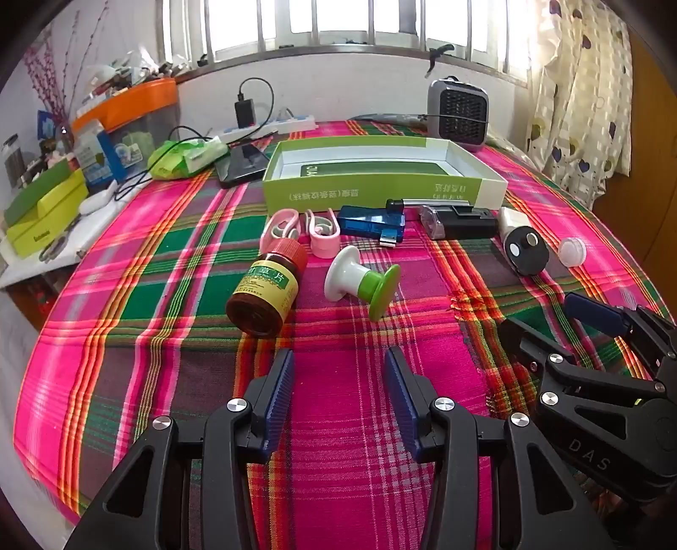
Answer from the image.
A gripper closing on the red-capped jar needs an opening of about 2.9 centimeters.
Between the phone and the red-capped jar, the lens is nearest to the red-capped jar.
